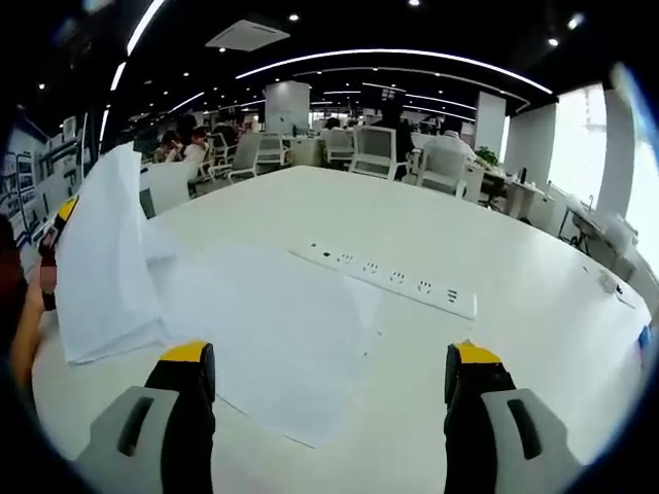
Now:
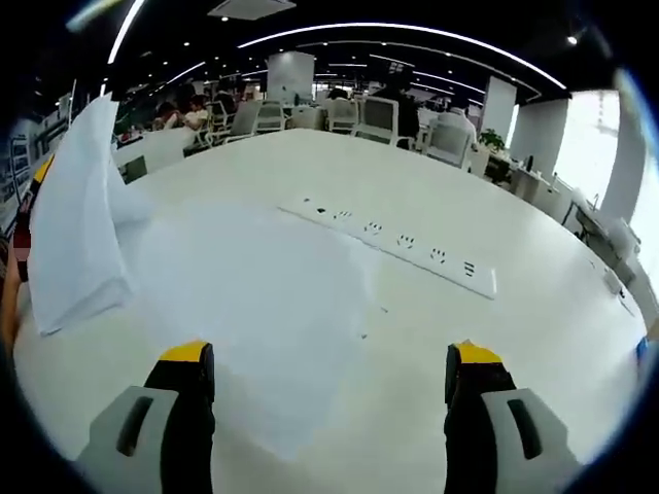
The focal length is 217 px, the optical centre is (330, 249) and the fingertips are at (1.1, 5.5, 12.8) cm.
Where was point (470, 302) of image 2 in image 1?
[452, 324]
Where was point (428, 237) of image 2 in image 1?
[419, 271]
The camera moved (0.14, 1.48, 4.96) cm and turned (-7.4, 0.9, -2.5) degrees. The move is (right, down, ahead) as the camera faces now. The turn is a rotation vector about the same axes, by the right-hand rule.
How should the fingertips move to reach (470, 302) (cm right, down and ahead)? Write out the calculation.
Match in image 1: (452, 324)
Lens distortion: too large to triangulate
Depth ≈ 17.9 cm
Right of the camera ≈ 13.9 cm
Down from the camera ≈ 5.2 cm
From the fingertips = (right, down, depth) - fingertips = (13.9, 5.2, 17.9) - (1.1, 5.5, 12.8) = (12.8, -0.3, 5.1) cm
Would closing now pinch that exact spot? no
